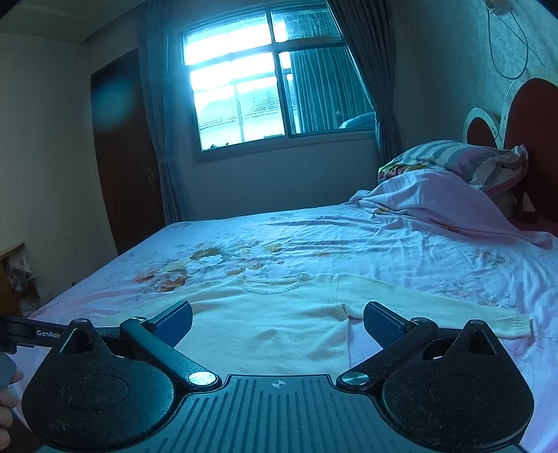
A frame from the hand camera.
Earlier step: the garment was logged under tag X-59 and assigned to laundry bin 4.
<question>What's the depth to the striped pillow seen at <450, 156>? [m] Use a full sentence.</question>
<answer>In camera coordinates, the striped pillow seen at <450, 156> has a depth of 0.85 m.</answer>
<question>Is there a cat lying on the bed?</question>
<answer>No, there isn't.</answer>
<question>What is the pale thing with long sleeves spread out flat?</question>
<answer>It is a long-sleeved top, laid out on the bed.</answer>
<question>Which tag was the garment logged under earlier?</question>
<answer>Tag X-59</answer>
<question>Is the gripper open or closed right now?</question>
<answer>The gripper is open, with its two jaws spread wide apart.</answer>
